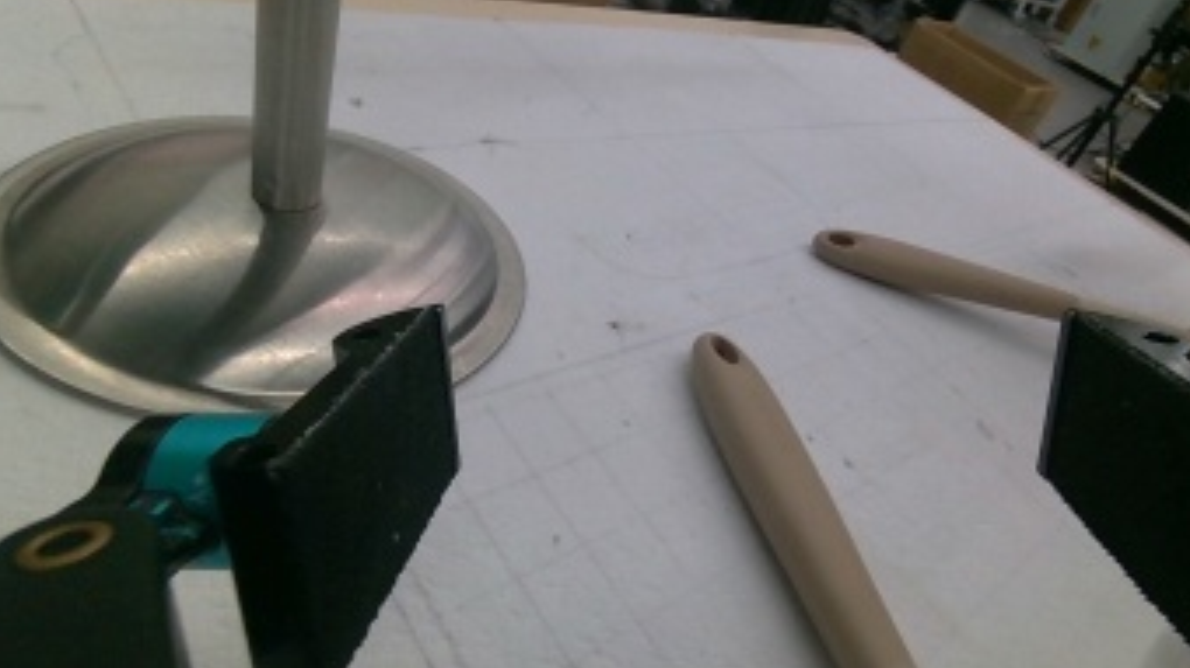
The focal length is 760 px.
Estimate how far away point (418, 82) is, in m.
0.361
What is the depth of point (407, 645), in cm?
16.0
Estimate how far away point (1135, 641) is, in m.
0.240
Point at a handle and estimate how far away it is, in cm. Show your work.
Location: (764, 456)
Opposite edges: (779, 557), (841, 525)
Size in the image = √((841 − 779)² + (557 − 525)²) = 70 px
Real size ≈ 1.9 cm
Distance = focal length × real size ÷ size in the image = 760 × 1.9 ÷ 70 = 20.6 cm
